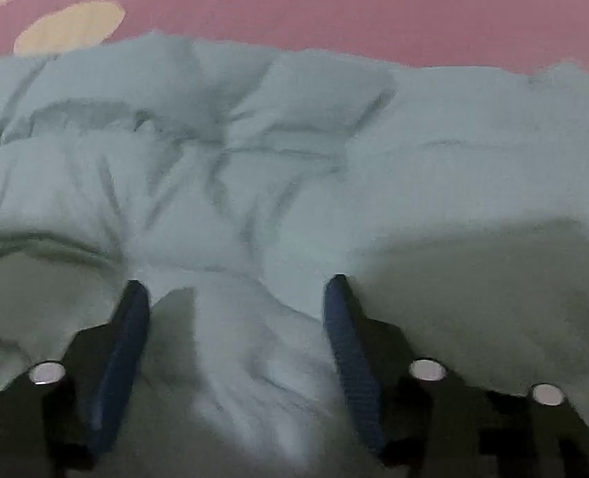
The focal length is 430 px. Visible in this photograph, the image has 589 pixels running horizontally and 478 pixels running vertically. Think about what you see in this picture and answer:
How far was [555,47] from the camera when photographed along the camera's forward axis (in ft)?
0.90

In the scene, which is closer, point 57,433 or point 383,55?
point 57,433

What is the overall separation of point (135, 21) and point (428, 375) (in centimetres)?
33.2

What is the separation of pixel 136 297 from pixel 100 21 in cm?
30.2

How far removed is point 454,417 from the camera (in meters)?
0.07

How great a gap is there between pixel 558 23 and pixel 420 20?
15.1 centimetres

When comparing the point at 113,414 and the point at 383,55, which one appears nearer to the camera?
the point at 113,414

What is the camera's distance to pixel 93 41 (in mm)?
276

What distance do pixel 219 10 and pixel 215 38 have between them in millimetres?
47

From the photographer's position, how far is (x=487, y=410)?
7.1 centimetres

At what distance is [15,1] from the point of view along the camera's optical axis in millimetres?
350

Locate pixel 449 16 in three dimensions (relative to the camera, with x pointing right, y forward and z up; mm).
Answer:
(129, 292, 171)

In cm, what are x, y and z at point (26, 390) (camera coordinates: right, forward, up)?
(-4.7, 6.4, -2.9)

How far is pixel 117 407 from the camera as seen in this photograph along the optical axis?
0.241ft

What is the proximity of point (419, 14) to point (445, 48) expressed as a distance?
0.05 meters

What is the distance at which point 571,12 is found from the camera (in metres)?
0.32

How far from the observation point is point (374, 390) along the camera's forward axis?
0.08 metres

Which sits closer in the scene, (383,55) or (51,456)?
(51,456)

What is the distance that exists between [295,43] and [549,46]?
0.21 m

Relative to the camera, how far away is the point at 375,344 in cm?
8.7

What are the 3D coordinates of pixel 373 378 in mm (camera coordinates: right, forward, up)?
(15, 77, -27)
